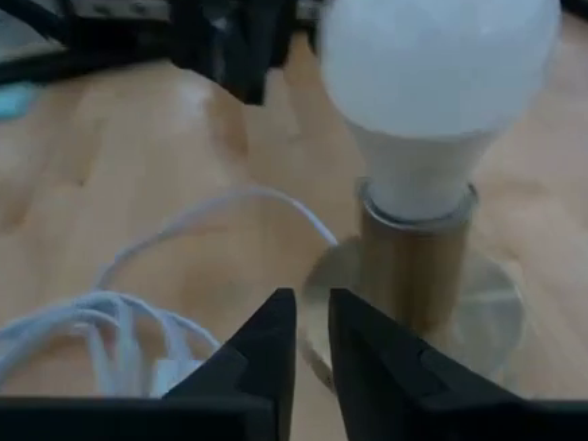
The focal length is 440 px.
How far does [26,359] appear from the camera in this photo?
219 millimetres

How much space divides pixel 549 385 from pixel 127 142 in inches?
13.87

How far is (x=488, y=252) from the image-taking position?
0.240 metres

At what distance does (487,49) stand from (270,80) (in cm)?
36.5

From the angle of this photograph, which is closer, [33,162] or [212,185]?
[212,185]

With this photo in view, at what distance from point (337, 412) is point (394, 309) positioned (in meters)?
0.049

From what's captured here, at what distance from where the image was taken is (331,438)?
174 millimetres

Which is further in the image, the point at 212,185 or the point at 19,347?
the point at 212,185

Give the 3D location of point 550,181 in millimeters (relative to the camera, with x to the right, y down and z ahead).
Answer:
(158, -24, 278)

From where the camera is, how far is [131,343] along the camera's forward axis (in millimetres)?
217

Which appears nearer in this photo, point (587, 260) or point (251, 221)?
point (587, 260)

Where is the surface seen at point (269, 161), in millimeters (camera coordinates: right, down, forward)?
(-20, -45, 334)

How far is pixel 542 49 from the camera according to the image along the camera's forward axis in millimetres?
108

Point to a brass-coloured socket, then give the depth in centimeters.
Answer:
(414, 258), 15.4 centimeters

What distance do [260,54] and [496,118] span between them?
136mm

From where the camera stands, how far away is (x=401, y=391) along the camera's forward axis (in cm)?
6.1

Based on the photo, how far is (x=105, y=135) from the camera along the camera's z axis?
0.402m

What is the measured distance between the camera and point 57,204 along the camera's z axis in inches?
12.82
